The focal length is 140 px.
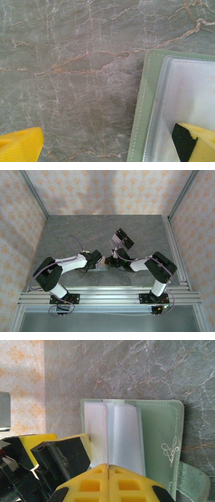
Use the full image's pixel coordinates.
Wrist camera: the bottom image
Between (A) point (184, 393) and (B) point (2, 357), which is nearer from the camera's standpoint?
(A) point (184, 393)

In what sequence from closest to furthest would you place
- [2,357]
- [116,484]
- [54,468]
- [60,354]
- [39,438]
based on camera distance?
[116,484] < [54,468] < [39,438] < [60,354] < [2,357]

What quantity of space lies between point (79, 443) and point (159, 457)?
0.089 meters

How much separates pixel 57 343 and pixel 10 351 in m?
0.266

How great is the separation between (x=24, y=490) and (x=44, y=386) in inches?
20.94

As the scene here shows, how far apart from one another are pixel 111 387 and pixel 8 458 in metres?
0.136

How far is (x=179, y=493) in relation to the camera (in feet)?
0.310

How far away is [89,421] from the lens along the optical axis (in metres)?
0.177

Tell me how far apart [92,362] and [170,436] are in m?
0.152

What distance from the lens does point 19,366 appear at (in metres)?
0.519

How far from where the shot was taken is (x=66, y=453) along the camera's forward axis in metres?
0.142

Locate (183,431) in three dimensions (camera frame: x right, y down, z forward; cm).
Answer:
(5.2, 0.7, 9.1)

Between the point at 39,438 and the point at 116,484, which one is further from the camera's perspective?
the point at 39,438

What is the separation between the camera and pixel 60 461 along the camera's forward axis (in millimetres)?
137

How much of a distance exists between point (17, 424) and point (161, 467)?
60.7 cm

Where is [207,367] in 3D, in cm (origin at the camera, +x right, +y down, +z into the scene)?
(5.8, -3.1, 7.7)

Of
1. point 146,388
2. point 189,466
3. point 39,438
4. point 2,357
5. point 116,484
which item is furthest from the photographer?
point 2,357

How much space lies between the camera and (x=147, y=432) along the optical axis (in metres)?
0.111

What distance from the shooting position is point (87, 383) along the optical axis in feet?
0.699

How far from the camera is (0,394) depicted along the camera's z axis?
0.141m

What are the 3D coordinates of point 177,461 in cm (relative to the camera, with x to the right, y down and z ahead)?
(4.8, 2.8, 9.3)

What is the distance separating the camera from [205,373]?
0.078 meters

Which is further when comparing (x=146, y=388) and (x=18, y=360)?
(x=18, y=360)
